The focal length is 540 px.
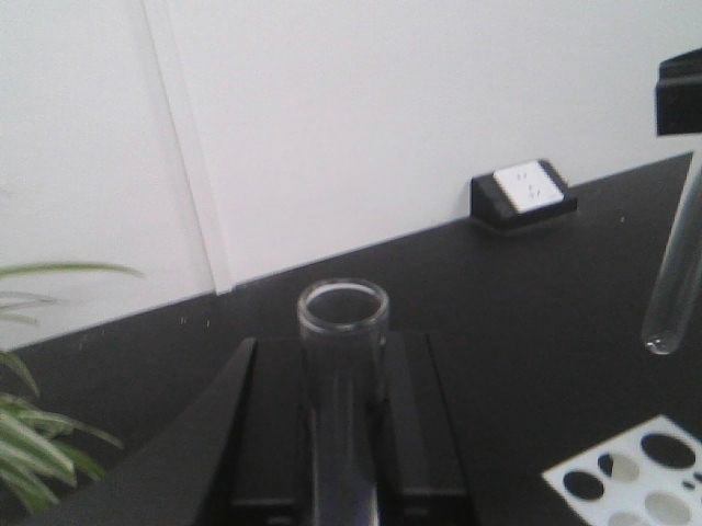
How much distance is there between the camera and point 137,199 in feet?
2.346

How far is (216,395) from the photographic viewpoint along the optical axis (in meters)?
0.094

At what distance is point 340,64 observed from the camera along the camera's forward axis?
2.468ft

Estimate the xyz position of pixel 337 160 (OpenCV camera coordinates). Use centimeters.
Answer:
(-0.1, -11.9, 80.3)

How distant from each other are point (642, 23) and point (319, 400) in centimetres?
104.9

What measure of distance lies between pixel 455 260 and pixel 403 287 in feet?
0.340

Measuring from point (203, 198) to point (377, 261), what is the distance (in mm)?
272

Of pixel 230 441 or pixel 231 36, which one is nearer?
pixel 230 441

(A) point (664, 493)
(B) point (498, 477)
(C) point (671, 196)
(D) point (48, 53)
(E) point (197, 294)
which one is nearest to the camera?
(B) point (498, 477)

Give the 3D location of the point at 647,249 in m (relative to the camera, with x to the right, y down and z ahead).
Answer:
(0.431, 0.012, 0.760)

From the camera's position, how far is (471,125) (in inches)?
34.16

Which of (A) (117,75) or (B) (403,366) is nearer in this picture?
(B) (403,366)

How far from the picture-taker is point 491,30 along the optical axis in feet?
2.695

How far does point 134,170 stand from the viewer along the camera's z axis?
70.1cm

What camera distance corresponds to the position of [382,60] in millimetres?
774

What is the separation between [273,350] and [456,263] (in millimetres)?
701

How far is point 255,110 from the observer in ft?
2.398

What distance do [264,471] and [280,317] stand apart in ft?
2.106

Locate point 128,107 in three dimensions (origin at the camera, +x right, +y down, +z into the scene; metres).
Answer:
(-0.258, -0.164, 0.672)

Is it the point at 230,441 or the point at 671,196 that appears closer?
the point at 230,441

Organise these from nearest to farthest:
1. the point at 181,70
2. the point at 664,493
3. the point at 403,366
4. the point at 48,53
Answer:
the point at 403,366
the point at 664,493
the point at 48,53
the point at 181,70

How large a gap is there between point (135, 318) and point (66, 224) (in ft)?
0.516

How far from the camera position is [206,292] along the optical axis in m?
0.797
